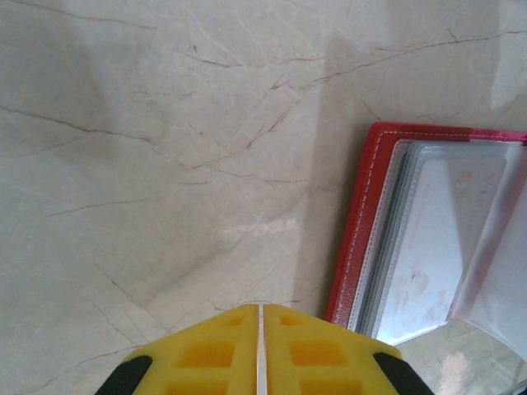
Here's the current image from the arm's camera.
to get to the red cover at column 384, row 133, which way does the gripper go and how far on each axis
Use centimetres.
Right by 4.1 cm, up by 4.5 cm and forward by 3.8 cm.
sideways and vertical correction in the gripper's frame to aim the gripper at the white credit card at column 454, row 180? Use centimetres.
Right by 7.7 cm and up by 2.3 cm.
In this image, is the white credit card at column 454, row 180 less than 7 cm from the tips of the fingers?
No.
